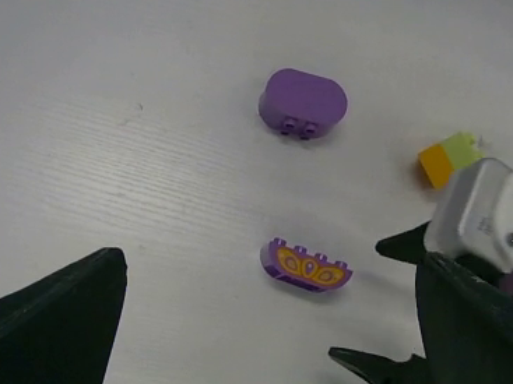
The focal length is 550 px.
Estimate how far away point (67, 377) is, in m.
0.112
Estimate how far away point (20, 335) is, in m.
0.093
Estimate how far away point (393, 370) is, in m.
0.278
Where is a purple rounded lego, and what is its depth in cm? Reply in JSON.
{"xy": [302, 104], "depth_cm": 40.3}
